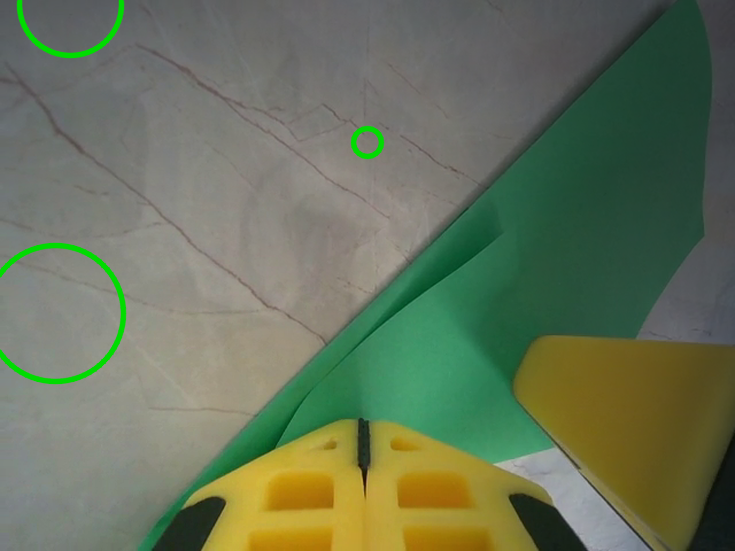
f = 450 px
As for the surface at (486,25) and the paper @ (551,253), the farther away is the paper @ (551,253).
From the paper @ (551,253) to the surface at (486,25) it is 6 cm.
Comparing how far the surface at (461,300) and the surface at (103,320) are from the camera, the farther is the surface at (461,300).
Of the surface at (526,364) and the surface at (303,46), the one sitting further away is the surface at (526,364).
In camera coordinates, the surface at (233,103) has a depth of 7 cm.
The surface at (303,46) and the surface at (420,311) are 6 cm apart.
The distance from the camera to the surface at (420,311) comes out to 10 cm.
